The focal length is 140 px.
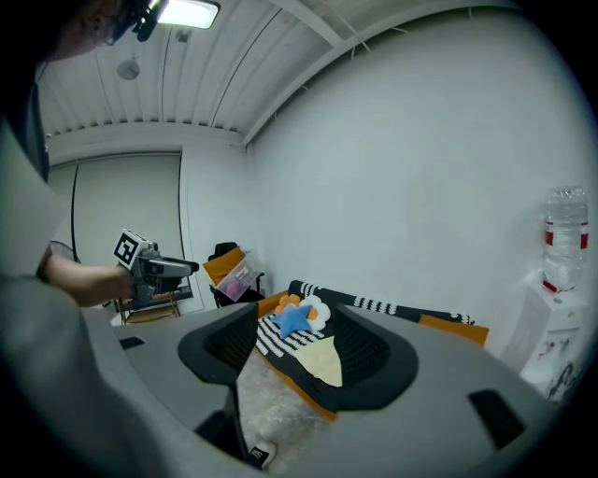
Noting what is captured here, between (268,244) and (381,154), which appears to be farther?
(268,244)

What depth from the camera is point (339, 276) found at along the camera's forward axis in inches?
45.45

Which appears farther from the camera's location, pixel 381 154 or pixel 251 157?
pixel 251 157

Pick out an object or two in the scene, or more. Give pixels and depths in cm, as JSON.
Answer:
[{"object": "shorts", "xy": [320, 361], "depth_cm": 72.0}]

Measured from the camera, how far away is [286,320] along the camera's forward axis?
1.057 m

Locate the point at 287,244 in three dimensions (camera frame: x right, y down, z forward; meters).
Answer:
(-0.130, 0.091, 1.663)

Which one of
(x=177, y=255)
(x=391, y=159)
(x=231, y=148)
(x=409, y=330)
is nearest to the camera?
(x=409, y=330)

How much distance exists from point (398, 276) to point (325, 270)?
62.3 cm

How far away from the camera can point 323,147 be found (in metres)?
1.138

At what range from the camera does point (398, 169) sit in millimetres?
732

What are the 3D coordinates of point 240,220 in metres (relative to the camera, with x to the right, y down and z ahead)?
(-0.899, -0.245, 2.100)

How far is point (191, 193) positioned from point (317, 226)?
5.915ft

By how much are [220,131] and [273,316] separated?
2.823 metres

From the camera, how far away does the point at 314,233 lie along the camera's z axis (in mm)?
1326

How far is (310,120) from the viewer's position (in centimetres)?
120.3

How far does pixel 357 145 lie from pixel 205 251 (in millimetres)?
2147

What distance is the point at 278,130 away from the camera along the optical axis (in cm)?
160.2

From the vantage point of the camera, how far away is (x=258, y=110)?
1.588 meters
